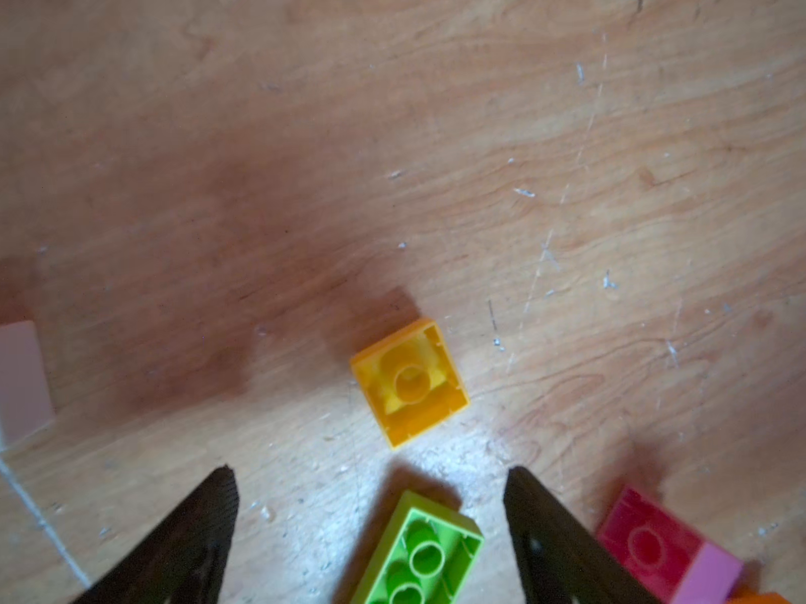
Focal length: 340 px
Trimming the picture strip by strip from its top, does the small yellow lego brick seen at (405, 372) survive longer than the green brick seen at (428, 548)?
No
Suppose the image is rotated 180 degrees. Which of the small yellow lego brick seen at (405, 372) or the green brick seen at (428, 548) would end up nearer the bottom edge?
The small yellow lego brick
